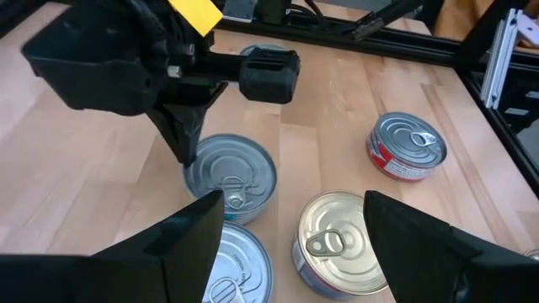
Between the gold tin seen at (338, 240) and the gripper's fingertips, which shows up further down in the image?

The gold tin seen at (338, 240).

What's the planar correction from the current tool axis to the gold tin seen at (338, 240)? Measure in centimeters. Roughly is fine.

Right: 4 centimeters, then down: 8 centimeters.

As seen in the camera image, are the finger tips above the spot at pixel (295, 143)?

No.

